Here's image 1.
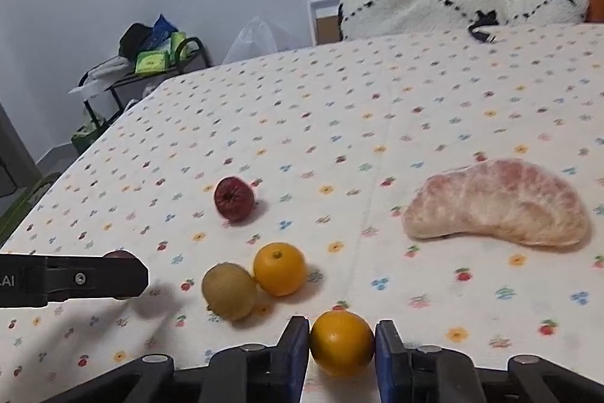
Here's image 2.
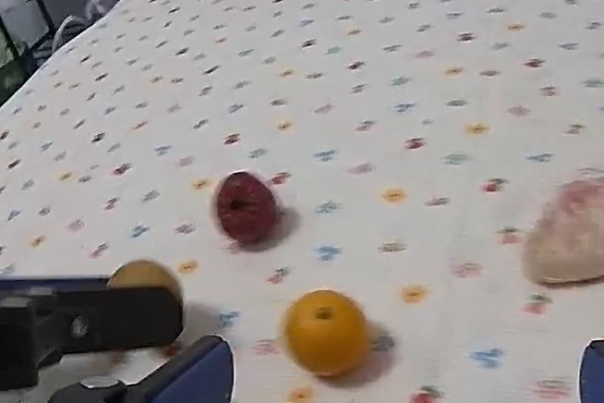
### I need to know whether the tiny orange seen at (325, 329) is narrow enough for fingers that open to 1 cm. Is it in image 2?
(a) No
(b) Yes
a

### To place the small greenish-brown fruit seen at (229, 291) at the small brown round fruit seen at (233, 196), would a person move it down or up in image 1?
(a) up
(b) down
a

